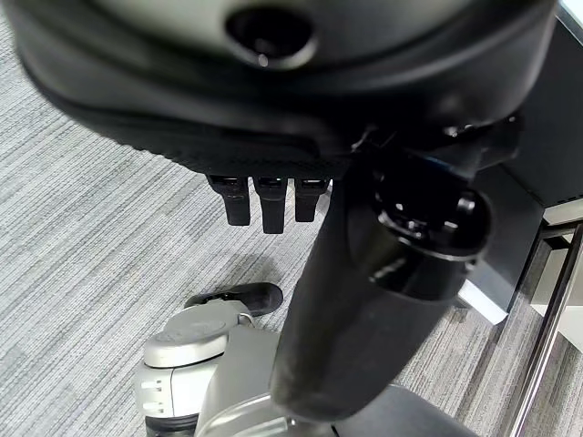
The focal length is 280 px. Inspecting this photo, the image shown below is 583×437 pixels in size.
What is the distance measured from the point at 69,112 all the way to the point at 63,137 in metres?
0.741

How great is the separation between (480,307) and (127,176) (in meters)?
0.825

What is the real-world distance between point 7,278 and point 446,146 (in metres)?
0.774

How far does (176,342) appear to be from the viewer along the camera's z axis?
0.248 meters

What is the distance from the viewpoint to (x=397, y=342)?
7.8 centimetres

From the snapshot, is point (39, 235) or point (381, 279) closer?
point (381, 279)

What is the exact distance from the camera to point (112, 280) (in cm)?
57.2

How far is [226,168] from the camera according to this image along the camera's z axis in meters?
0.080

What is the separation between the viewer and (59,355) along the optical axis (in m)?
0.525

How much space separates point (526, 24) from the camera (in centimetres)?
4.4

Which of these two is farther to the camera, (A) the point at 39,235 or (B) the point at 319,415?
(A) the point at 39,235

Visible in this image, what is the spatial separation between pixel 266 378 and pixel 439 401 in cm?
75.1

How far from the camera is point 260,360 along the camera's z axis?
6.62 inches

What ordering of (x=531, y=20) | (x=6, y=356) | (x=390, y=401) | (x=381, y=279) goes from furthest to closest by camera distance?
(x=6, y=356)
(x=390, y=401)
(x=381, y=279)
(x=531, y=20)

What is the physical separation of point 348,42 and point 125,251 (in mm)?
672

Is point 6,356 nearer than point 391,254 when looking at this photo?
No

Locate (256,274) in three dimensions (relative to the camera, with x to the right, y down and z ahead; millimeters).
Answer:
(-114, 107, 648)

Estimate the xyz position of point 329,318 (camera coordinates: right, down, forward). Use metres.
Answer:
(0.007, 0.025, 0.078)

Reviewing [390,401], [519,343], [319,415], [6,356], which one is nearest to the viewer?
[319,415]

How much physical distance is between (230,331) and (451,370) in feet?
2.419

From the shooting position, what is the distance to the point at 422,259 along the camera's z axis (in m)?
0.063

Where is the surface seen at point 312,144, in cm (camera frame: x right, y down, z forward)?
(0.2, -2.0, 6.5)

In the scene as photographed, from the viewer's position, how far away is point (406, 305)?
0.225 ft
